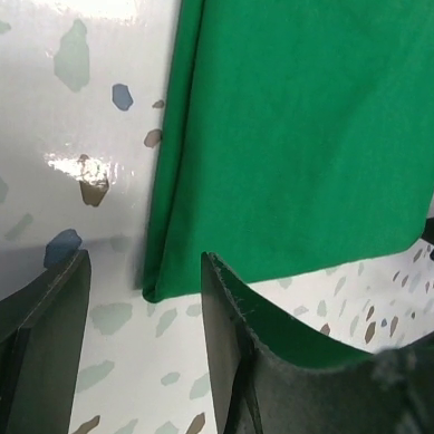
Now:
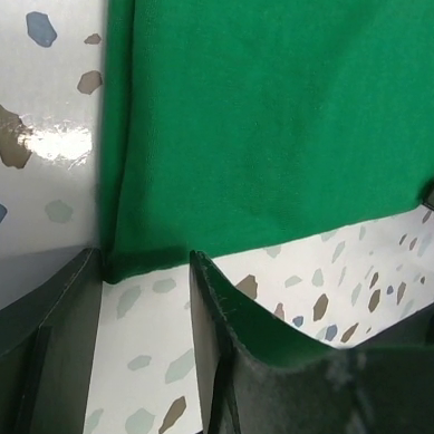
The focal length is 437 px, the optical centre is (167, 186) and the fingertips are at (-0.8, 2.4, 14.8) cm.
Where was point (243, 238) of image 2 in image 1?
[263, 269]
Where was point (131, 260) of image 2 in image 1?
[174, 283]
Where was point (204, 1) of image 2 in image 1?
[244, 76]
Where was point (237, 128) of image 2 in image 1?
[263, 177]
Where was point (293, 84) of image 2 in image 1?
[310, 140]
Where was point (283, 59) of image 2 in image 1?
[302, 120]
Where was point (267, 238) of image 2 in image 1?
[281, 270]
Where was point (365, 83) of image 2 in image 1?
[367, 141]
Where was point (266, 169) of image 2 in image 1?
[284, 210]
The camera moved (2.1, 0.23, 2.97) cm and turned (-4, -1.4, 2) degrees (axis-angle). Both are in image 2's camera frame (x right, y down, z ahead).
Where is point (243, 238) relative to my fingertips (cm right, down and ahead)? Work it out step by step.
In image 1: (263, 269)
Lens distortion: small
With the camera's turn undone = (263, 269) rotated by (4, 1.4, -2) degrees = (275, 235)
Shift in x = 275 - 243 = 32 px
Pixels from centre = 275 - 167 = 108 px
Depth = (focal length * move right - pixels from centre * move ahead) / shift = (437 * 2.1 - 108 * 2.97) / 32 = (917.7 - 320.76) / 32 = 596.94 / 32 = 18.7 cm
Right of the camera = (x - centre x) * depth / focal length = (243 - 167) * 18.7 / 437 = 3.3 cm
Down from the camera = (y - centre y) * depth / focal length = (238 - 186) * 18.7 / 437 = 2.2 cm
From the fingertips = (right, down, depth) - fingertips = (3.3, 2.2, 18.7) - (-0.8, 2.4, 14.8) = (4.1, -0.2, 3.9) cm
Is that point where the fingertips would close? no
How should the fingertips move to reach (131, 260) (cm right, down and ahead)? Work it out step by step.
In image 1: (174, 283)
Lens distortion: small
With the camera's turn undone = (174, 283) rotated by (4, 1.4, -2) degrees = (187, 251)
Shift in x = 187 - 131 = 56 px
Pixels from centre = 187 - 167 = 20 px
Depth = (focal length * move right - pixels from centre * move ahead) / shift = (437 * 2.1 - 20 * 2.97) / 56 = (917.7 - 59.4) / 56 = 858.3 / 56 = 15.3 cm
Right of the camera = (x - centre x) * depth / focal length = (131 - 167) * 15.3 / 437 = -1.3 cm
Down from the camera = (y - centre y) * depth / focal length = (260 - 186) * 15.3 / 437 = 2.6 cm
From the fingertips = (right, down, depth) - fingertips = (-1.3, 2.6, 15.3) - (-0.8, 2.4, 14.8) = (-0.5, 0.2, 0.5) cm
Is that point where the fingertips would close? yes
